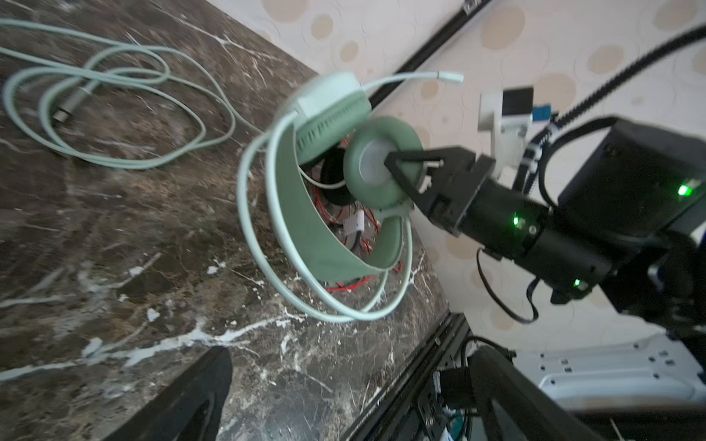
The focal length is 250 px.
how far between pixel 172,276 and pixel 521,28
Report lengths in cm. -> Around 91.8 cm
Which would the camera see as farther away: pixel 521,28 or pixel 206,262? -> Pixel 521,28
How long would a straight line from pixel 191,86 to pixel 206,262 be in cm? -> Around 24.8 cm
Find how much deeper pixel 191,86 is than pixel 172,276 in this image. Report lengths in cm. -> Around 11.4 cm
